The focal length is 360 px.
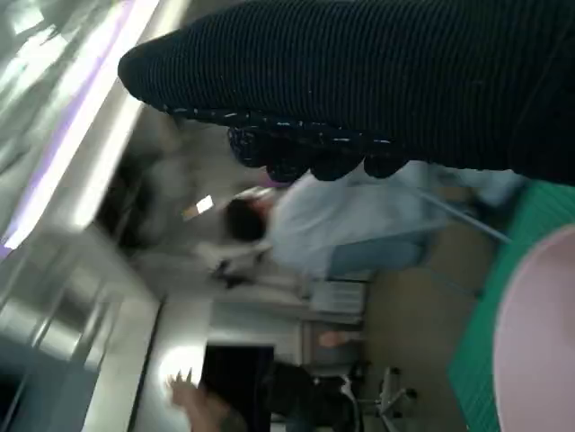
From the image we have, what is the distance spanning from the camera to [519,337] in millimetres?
251

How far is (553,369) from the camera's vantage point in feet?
0.820

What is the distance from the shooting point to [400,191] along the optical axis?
1.313 meters

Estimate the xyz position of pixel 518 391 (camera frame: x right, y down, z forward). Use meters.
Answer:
(0.160, 0.122, 0.247)

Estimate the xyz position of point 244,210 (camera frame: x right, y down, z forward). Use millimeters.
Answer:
(-166, -18, 1438)

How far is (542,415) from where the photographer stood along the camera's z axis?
0.243 metres

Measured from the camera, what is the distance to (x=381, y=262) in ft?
4.513

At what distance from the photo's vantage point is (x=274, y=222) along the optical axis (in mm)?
1388

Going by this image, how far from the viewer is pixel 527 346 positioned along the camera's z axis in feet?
0.823

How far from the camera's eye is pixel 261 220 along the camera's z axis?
144.5 cm

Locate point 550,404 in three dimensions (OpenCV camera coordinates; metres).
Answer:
(0.179, 0.129, 0.246)

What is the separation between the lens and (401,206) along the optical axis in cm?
129.5
